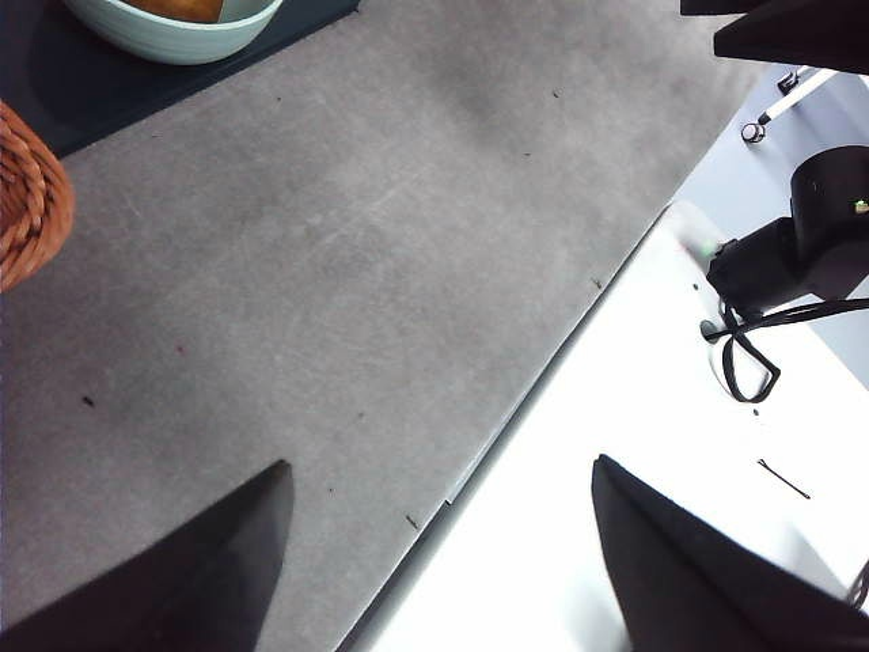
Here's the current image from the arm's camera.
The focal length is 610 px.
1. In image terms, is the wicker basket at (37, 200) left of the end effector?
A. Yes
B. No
A
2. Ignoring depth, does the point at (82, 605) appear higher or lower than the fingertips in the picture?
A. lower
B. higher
A
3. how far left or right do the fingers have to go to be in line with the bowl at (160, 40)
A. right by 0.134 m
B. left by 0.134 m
B
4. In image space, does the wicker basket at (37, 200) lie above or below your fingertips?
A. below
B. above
B
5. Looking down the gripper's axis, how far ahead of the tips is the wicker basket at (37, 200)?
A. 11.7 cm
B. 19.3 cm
A
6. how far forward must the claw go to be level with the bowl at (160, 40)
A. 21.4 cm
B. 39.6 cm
A
